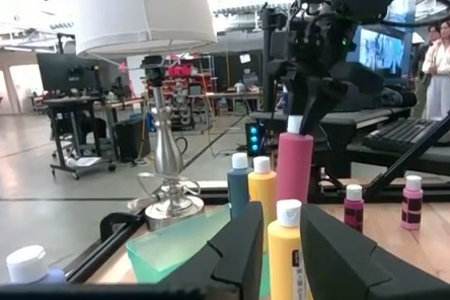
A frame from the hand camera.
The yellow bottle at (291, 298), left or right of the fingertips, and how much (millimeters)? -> 32 to the right
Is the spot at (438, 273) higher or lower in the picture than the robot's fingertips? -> lower
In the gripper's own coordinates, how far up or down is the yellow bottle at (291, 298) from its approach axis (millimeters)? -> 212 down
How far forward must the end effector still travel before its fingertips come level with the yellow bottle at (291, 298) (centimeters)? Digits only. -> 19
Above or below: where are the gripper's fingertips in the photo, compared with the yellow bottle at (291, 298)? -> above
